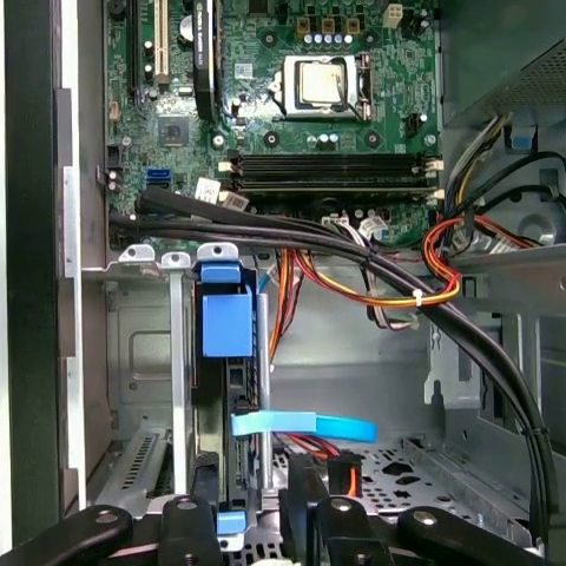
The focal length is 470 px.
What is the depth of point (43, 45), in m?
0.18
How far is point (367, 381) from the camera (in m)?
0.36
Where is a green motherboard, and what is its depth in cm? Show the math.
Pixel: (155, 129)
Edges: (106, 107), (438, 98)
Size in the image = √((438 - 106)² + (107 - 98)²) = 332 px
Real size ≈ 24.4 cm
Distance = focal length · real size / size in the image = 470 · 24.4 / 332 = 34.5 cm
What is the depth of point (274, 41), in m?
0.34
